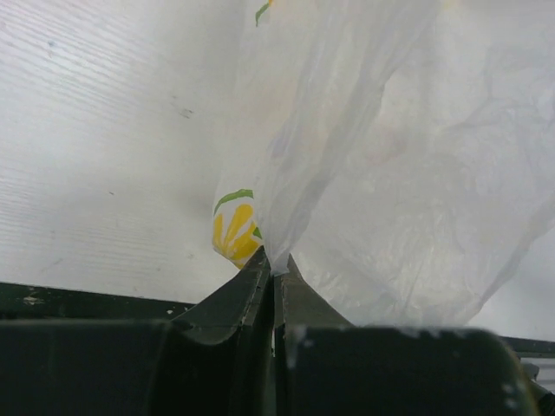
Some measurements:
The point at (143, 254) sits 27.1 centimeters from the camera.
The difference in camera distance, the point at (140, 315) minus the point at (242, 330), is 21.1 centimeters.
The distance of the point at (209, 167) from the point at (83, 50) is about 10.7 centimeters.
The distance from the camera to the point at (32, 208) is 23.4 centimeters.
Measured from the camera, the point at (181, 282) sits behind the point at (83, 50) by 6.0 centimeters.
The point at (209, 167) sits 28.0 centimeters from the camera.
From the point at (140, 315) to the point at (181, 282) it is 3.9 centimeters.
